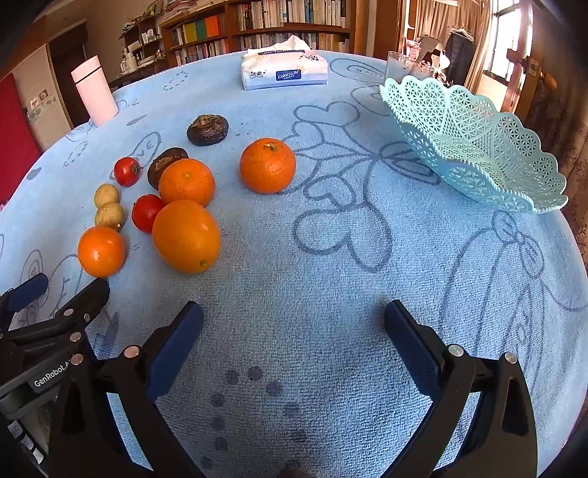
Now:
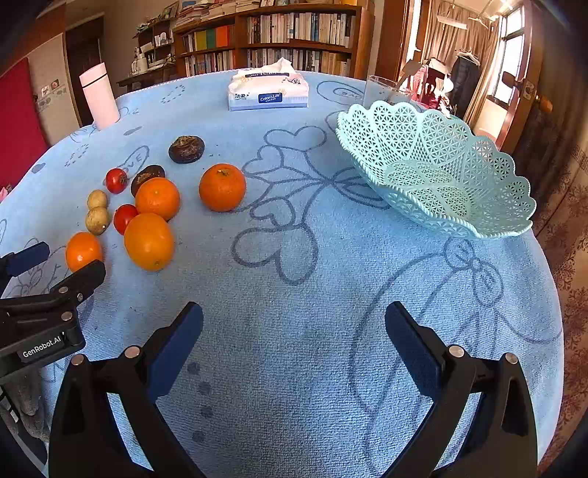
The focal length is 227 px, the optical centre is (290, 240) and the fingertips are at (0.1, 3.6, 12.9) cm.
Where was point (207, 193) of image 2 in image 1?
[253, 172]
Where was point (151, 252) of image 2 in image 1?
[193, 248]
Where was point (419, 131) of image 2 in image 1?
[447, 106]
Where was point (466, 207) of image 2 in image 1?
[502, 182]
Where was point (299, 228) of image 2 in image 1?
[363, 207]
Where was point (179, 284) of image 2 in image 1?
[235, 285]
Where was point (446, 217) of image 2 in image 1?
[508, 191]
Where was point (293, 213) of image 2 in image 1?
[352, 191]
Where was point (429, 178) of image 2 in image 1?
[466, 153]
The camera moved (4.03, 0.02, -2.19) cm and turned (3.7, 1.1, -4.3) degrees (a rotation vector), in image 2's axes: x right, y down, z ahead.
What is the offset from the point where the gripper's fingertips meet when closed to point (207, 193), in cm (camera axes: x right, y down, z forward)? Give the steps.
In image 1: (253, 172)
Lens distortion: too large to triangulate
Depth by eye ≈ 16.1 cm
Right of the camera ≈ -6.3 cm
Down from the camera ≈ -3.6 cm
Offset = (right, down, depth) - fingertips = (-6.3, -3.6, 16.1) - (0.1, 3.6, 12.9) = (-6.4, -7.2, 3.2) cm
Between the fingers? no
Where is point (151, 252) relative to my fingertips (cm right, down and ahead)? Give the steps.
In image 1: (193, 248)
Lens distortion: too large to triangulate
Depth by eye ≈ 12.6 cm
Right of the camera ≈ -9.0 cm
Down from the camera ≈ 0.7 cm
Offset = (right, down, depth) - fingertips = (-9.0, 0.7, 12.6) - (0.1, 3.6, 12.9) = (-9.1, -2.9, -0.3) cm
Between the fingers? no
